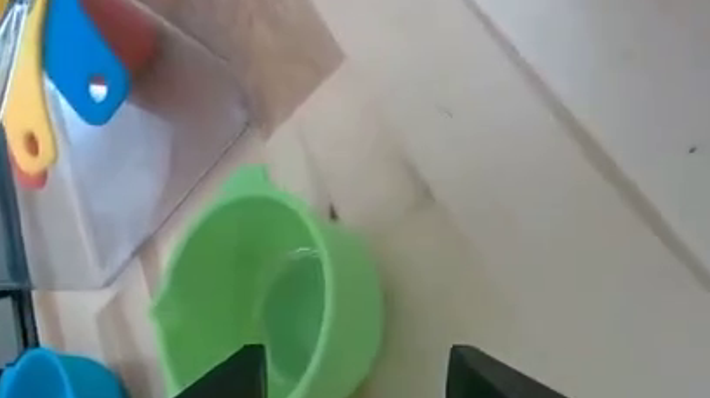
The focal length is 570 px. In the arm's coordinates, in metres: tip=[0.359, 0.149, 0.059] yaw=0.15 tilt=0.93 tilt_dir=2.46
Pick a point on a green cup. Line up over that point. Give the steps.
Green cup: at (272, 313)
Where the gripper would land: (496, 388)
Gap right in the picture ~ -0.080 m
Gap up in the picture ~ 0.030 m
Picture right, in the arm's axes = (cos(yaw), sin(yaw)) = (cos(0.15), sin(0.15)) = (0.989, 0.149)
Picture up, in the arm's axes = (-sin(yaw), cos(yaw)) = (-0.149, 0.989)
Move = gap right * picture right + gap up * picture up = -0.080 * (0.989, 0.149) + 0.030 * (-0.149, 0.989) = (-0.084, 0.018) m
New position = tip + move = (0.359, 0.149) + (-0.084, 0.018) = (0.275, 0.167) m
Distance to move = sqrt((-0.084)**2 + 0.018**2) = 0.086 m
Lined up already (within 0.02 m)? 0.086 >= 0.02, so no
